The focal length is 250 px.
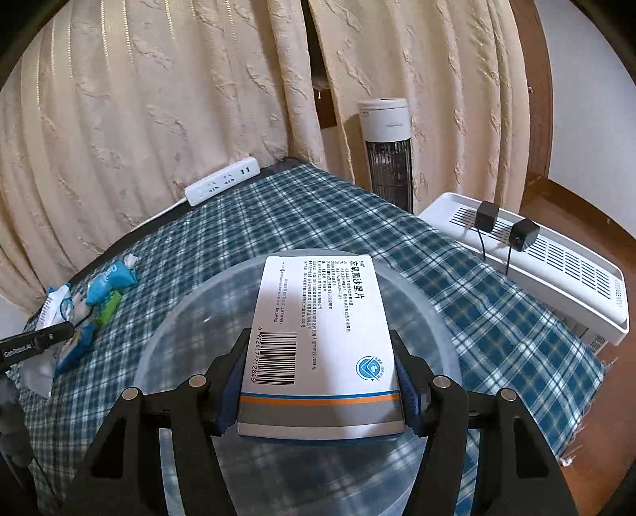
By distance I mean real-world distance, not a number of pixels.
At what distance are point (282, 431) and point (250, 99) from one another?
597mm

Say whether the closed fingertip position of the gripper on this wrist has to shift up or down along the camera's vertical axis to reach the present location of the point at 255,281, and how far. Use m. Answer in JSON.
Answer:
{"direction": "up", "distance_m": 0.025}

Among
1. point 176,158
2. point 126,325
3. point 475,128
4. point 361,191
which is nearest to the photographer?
point 126,325

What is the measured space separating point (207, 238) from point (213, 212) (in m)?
0.105

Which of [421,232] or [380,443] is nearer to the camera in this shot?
[380,443]

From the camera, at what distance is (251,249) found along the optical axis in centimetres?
29.2

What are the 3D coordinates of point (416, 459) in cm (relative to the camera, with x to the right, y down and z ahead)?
(5.5, 10.6, 9.8)

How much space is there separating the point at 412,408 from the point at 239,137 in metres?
0.583

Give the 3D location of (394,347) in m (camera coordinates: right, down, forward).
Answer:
(0.032, 0.033, 0.096)

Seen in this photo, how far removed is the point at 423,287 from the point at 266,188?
0.363 metres

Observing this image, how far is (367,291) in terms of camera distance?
0.117m

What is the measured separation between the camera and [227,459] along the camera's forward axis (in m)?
0.118

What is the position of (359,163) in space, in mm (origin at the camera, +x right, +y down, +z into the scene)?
(105, -270, 579)

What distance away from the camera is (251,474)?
10.9 centimetres

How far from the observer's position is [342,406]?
0.256 feet

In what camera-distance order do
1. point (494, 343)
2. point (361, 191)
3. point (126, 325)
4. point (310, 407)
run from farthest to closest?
point (361, 191) → point (126, 325) → point (494, 343) → point (310, 407)

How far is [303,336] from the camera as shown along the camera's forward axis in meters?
0.101

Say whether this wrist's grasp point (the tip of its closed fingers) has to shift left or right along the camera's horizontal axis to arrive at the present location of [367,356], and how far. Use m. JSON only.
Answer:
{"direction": "right", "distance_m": 0.019}

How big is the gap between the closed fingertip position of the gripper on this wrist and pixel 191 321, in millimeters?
134

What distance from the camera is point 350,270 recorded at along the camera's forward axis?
0.421 ft

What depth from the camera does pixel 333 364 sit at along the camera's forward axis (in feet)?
0.298

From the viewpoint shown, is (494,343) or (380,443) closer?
(380,443)

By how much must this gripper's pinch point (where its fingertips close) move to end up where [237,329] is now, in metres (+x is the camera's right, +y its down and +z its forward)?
(-0.073, 0.017, 0.076)

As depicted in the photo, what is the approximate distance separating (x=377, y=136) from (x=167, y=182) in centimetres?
49.9

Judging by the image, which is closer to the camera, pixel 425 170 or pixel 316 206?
pixel 316 206

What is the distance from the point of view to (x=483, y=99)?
0.548 metres

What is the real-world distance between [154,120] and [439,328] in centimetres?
61.6
